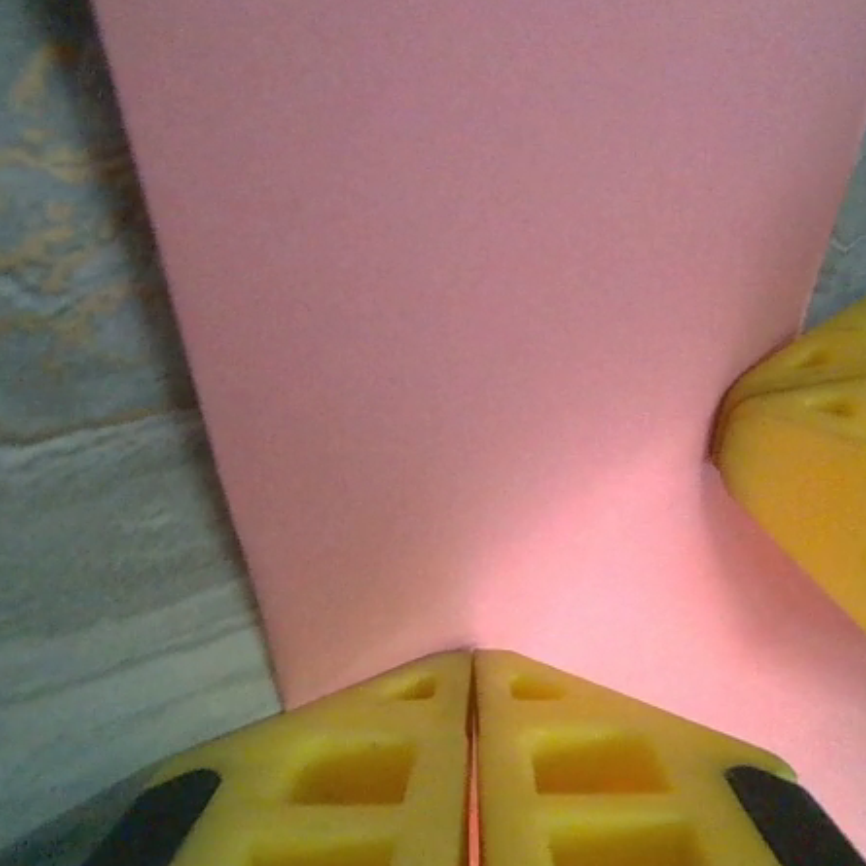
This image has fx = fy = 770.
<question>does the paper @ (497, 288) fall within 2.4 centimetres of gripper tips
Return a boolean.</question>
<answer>False</answer>
